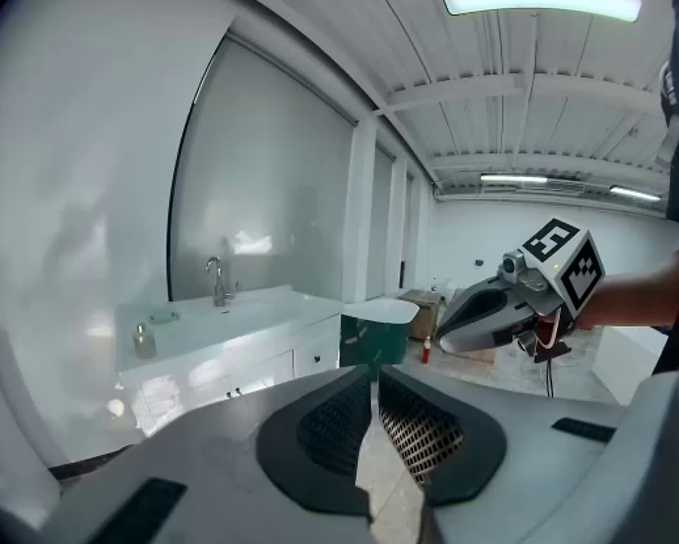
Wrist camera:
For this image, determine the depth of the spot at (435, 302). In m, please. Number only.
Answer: 2.1
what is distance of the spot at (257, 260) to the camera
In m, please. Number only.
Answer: 1.3
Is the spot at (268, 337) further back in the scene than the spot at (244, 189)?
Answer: nope
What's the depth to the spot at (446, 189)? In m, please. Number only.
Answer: 4.1
